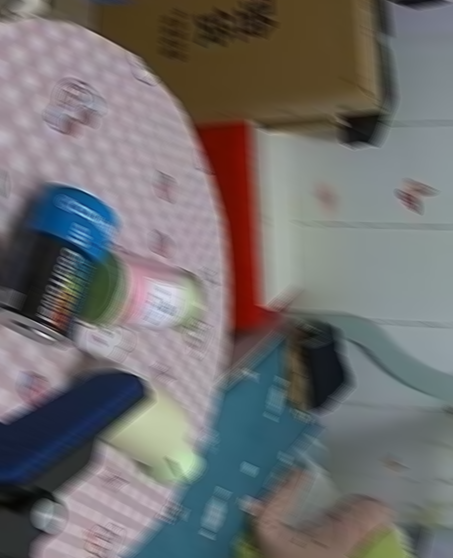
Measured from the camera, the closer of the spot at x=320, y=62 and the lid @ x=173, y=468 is the lid @ x=173, y=468.
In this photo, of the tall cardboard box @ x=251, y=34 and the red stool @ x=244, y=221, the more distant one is the red stool.
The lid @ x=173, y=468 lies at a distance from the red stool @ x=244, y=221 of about 1.13 metres.
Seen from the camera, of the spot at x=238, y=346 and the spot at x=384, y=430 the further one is the spot at x=384, y=430.
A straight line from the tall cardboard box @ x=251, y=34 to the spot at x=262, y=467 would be 1.41 metres long.
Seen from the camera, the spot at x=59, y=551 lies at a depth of 0.38 metres.
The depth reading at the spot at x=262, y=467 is 1.59 metres.
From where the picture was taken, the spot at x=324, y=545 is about 1.40 metres away.
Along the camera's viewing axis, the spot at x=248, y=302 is 1.61 metres out.
